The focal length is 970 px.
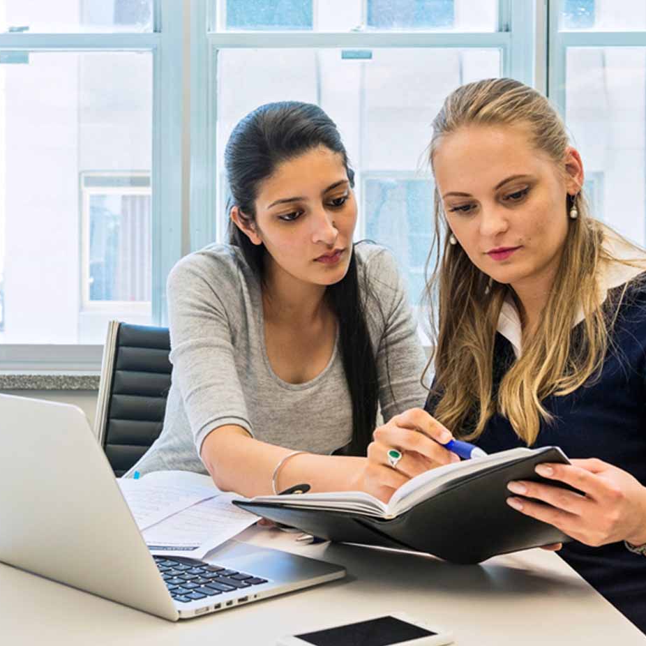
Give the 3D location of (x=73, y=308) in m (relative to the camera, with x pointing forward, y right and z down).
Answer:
(2.83, -0.72, -0.04)

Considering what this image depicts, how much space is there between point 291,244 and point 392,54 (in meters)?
1.30

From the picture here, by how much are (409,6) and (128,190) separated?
3.17ft

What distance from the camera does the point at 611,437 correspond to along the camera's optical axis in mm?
1175

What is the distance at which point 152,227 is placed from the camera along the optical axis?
2.82 m

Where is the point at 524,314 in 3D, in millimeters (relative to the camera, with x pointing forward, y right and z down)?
(1408, 293, -13)

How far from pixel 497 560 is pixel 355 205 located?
0.81 m

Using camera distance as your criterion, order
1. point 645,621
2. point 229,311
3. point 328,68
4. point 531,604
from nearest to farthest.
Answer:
1. point 531,604
2. point 645,621
3. point 229,311
4. point 328,68

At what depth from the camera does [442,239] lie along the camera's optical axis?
58.9 inches

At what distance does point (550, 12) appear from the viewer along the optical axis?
8.90 ft

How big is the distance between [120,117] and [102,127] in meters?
0.06

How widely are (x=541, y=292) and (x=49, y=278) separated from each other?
71.9 inches

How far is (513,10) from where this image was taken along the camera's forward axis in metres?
2.75

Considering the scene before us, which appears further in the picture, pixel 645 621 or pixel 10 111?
pixel 10 111

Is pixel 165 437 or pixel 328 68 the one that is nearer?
pixel 165 437

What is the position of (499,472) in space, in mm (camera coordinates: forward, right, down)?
(843, 153, 130)

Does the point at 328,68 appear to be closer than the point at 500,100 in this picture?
No

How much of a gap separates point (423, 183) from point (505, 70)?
40 cm

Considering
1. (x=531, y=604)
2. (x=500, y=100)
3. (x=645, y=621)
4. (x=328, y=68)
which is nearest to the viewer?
(x=531, y=604)

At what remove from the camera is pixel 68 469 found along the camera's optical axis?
2.79 feet

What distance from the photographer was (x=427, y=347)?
8.94 ft

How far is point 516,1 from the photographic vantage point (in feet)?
9.01

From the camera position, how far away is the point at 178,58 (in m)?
2.78
